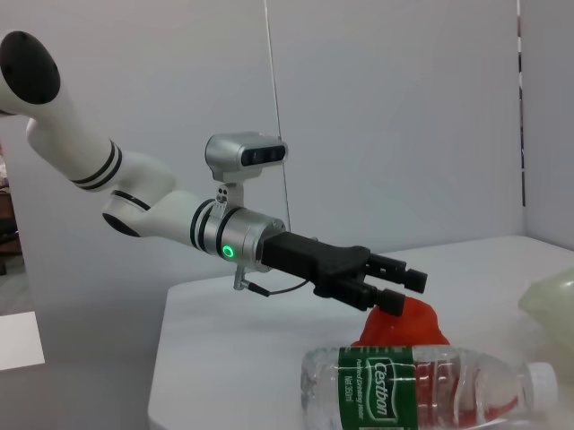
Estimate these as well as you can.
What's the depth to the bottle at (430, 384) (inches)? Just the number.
14.8

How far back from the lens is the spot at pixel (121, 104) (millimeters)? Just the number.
776

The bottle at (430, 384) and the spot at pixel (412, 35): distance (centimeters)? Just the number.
59.9

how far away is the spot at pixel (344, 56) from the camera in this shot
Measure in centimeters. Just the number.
81.5

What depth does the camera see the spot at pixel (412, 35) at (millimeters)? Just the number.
824

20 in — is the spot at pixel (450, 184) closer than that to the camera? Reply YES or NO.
NO

